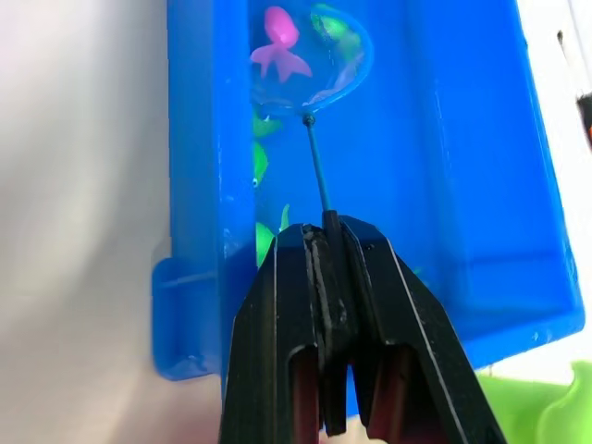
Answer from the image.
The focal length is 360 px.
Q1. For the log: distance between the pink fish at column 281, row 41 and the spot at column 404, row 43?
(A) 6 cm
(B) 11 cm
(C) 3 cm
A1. (B) 11 cm

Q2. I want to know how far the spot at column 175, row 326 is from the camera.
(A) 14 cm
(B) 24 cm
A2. (A) 14 cm

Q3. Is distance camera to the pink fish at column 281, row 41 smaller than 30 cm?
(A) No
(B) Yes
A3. (B) Yes

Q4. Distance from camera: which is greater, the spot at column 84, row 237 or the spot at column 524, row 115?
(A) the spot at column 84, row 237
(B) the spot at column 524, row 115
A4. (B) the spot at column 524, row 115

